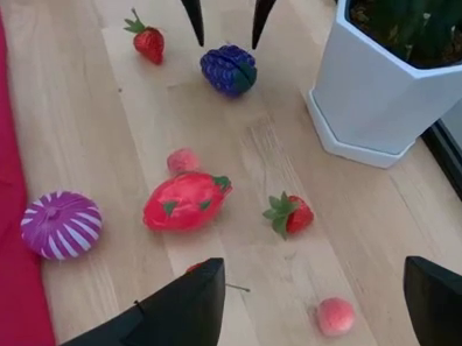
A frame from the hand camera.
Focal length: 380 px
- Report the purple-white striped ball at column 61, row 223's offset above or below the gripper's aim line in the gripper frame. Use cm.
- 5.2 centimeters down
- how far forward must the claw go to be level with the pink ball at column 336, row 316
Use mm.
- approximately 158 millimeters
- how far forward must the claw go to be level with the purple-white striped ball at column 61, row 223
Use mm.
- approximately 160 millimeters
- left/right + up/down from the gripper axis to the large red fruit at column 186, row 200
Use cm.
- 8.3 centimeters left / 4.4 centimeters down
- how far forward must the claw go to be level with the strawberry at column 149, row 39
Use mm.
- approximately 329 millimeters
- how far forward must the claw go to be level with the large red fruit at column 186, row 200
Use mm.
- approximately 187 millimeters
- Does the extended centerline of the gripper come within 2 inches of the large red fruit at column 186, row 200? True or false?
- false
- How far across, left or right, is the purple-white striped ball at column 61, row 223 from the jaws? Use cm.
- 17.1 centimeters left
